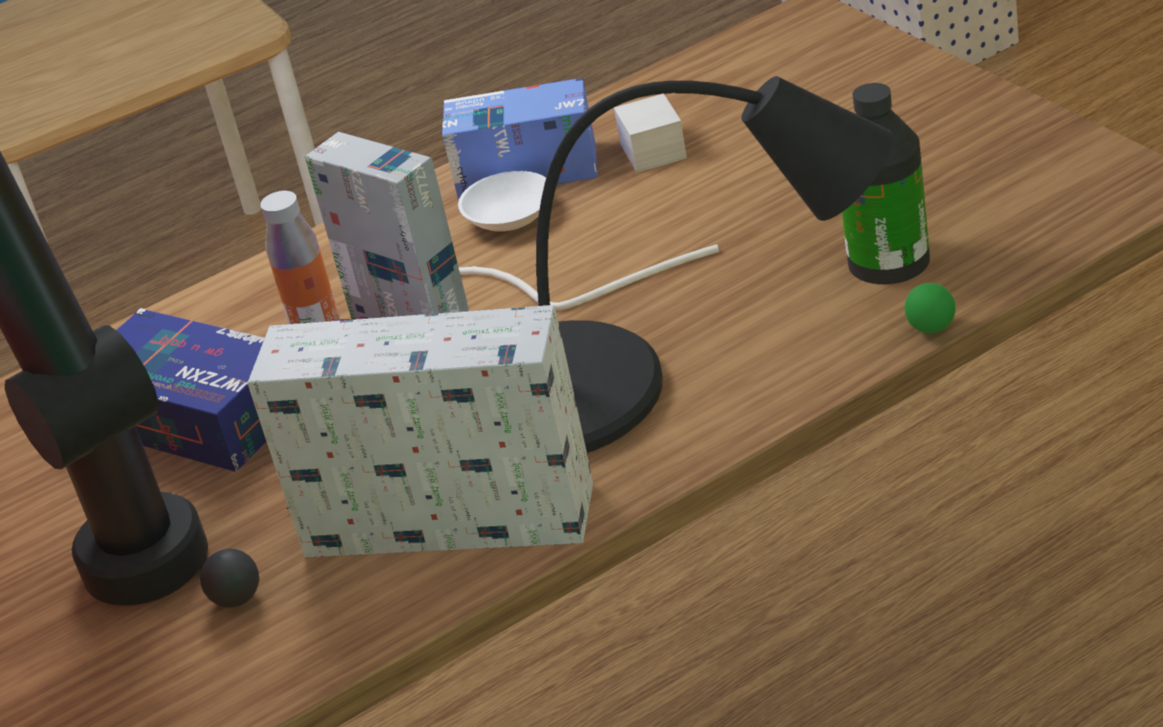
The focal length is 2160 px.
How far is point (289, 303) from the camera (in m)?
1.813
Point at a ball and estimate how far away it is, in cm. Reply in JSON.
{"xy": [229, 578], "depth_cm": 155.3}
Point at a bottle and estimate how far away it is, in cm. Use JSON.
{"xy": [889, 203], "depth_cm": 171.8}
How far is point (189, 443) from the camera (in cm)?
172.0
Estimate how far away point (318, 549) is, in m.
1.604
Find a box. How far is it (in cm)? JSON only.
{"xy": [517, 133], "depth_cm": 194.5}
